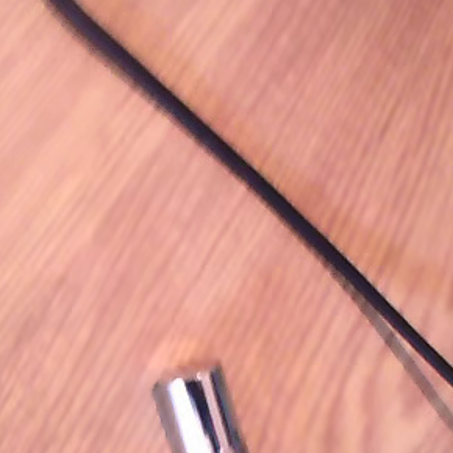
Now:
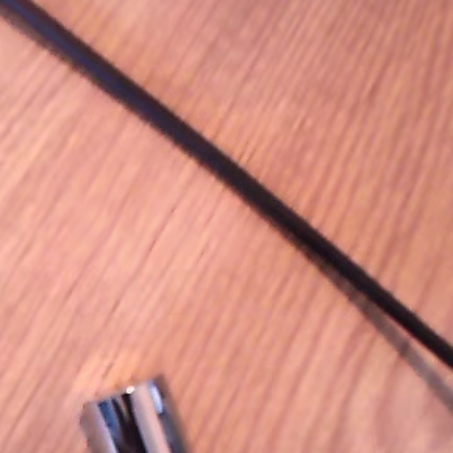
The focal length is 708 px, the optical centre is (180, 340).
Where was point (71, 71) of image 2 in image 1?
[155, 110]
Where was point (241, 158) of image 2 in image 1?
[280, 185]
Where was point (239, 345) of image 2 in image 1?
[270, 335]
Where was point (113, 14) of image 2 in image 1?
[189, 61]
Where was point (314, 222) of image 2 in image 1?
[331, 238]
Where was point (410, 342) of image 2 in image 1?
[394, 334]
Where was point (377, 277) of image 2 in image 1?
[374, 283]
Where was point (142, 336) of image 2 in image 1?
[200, 327]
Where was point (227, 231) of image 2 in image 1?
[266, 244]
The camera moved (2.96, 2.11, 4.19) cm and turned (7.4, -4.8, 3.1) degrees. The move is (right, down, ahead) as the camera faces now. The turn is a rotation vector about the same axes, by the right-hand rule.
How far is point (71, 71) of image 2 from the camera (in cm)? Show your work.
Match in image 1: (155, 110)
Lens distortion: small
Corrected for the turn = (155, 110) rotated by (-7.4, 4.8, -3.1) degrees = (205, 208)
Shift in y = 208 - 71 = 137 px
Pixels from centre = 208 - 340 = -132 px
Depth = (focal length * move down - pixels from centre * move ahead) / shift = (708 * 2.11 - (-132) * 4.19) / 137 = (1493.88 - (-553.08)) / 137 = 2046.96 / 137 = 14.9 cm
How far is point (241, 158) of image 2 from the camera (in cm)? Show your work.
Match in image 1: (280, 185)
Lens distortion: small
Corrected for the turn = (280, 185) rotated by (-7.4, 4.8, -3.1) degrees = (333, 270)
Shift in y = 270 - 158 = 112 px
Pixels from centre = 270 - 340 = -70 px
Depth = (focal length * move down - pixels from centre * move ahead) / shift = (708 * 2.11 - (-70) * 4.19) / 112 = (1493.88 - (-293.3)) / 112 = 1787.18 / 112 = 16.0 cm
